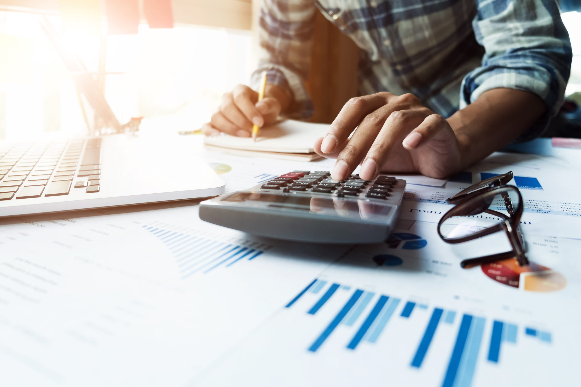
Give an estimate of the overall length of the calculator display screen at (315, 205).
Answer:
11.0 centimetres end to end.
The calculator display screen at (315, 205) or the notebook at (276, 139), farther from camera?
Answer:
The notebook is farther.
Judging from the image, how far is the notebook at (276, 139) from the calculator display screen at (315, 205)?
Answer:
Straight line: 33.8 centimetres.
